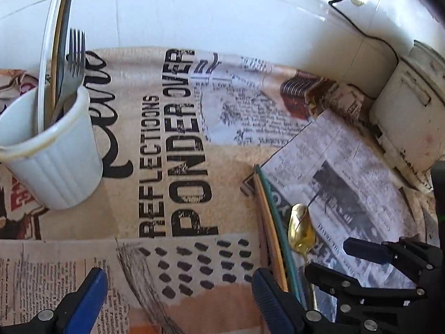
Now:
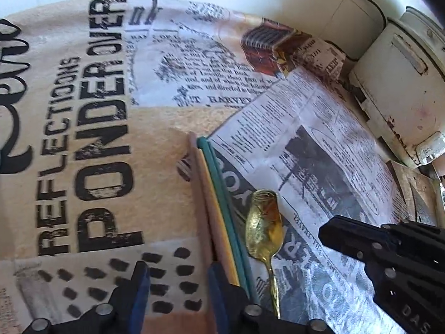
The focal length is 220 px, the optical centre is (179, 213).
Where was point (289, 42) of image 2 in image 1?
[318, 88]
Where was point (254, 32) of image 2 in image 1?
[290, 81]
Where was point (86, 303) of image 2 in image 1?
[175, 272]
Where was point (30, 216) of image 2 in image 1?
[133, 209]
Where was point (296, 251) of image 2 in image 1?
[320, 249]
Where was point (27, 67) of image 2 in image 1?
[113, 97]
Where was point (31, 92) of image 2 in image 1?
[122, 119]
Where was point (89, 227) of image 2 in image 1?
[181, 221]
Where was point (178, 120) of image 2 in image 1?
[239, 155]
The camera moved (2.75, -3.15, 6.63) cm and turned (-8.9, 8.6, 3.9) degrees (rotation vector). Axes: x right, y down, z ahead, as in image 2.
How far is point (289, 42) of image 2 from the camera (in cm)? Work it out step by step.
Match in image 1: (318, 88)
Lens distortion: too large to triangulate
Depth ≈ 24.1 cm
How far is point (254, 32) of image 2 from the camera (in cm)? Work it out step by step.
Match in image 1: (290, 81)
Lens distortion: too large to triangulate
Depth ≈ 22.7 cm
